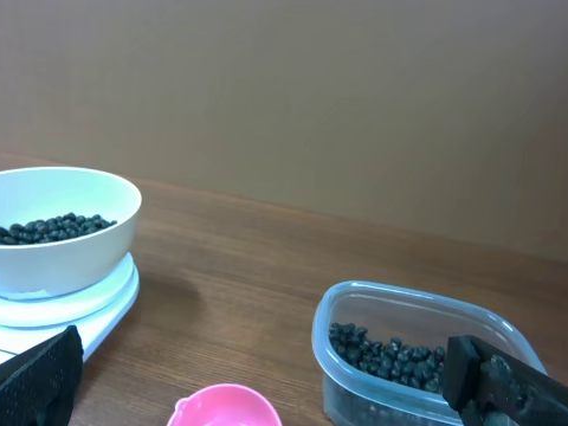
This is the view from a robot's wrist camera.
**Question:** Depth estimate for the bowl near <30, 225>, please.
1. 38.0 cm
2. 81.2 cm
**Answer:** 1

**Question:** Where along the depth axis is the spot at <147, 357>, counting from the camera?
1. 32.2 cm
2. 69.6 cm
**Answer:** 1

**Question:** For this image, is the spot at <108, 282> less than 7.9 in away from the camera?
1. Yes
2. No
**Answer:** 2

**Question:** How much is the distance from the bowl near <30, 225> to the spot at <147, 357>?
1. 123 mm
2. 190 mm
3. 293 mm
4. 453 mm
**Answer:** 2

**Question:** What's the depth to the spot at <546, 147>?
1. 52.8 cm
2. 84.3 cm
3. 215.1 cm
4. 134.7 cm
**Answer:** 1

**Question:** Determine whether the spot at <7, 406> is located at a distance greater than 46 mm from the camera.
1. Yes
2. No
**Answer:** 1

